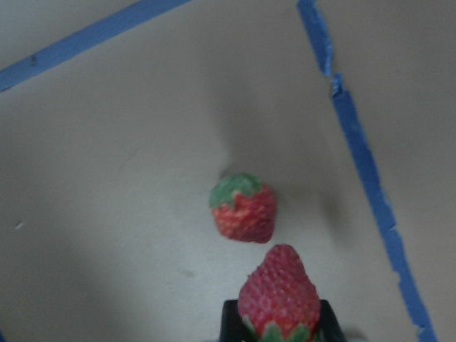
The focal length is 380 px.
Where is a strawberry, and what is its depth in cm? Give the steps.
Location: (280, 305)
Edges: (240, 315), (315, 287)
Span in pixels = √((315 − 240)² + (315 − 287)²) = 80 px
Actual span ≈ 2.8 cm
Distance from the camera = focal length × actual span / span in pixels = 380 × 2.8 / 80 = 13.3 cm
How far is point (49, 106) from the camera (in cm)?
19.9
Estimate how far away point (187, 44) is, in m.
0.188
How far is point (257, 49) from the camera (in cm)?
18.5
